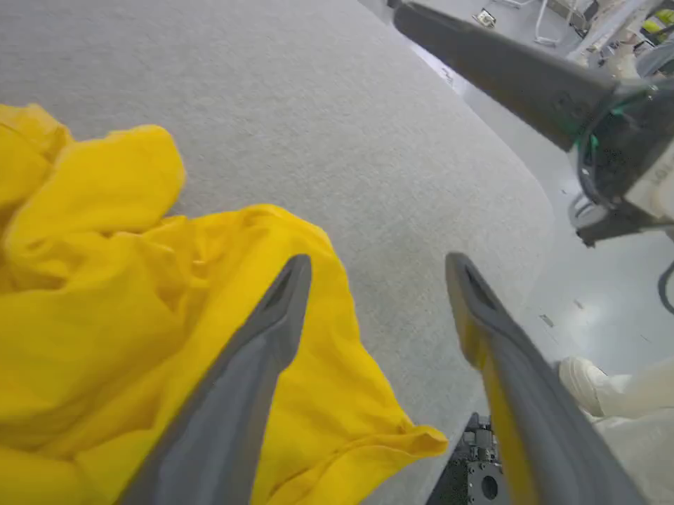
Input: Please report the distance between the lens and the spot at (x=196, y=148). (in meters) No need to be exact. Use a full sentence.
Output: The z-distance from the camera to the spot at (x=196, y=148) is 0.20m.
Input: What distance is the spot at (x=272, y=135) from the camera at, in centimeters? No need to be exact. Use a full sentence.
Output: The range from the camera to the spot at (x=272, y=135) is 23cm.
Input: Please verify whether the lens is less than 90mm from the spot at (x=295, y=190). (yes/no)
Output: No
